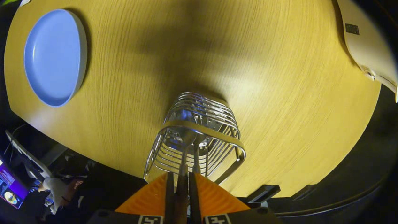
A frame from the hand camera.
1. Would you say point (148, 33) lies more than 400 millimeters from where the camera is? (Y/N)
N
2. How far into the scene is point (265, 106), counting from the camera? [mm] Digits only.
199
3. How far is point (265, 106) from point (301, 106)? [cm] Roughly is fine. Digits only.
6
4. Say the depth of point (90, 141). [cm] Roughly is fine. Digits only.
27
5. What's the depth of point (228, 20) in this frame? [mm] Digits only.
151
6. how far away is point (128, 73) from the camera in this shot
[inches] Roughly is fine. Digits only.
8
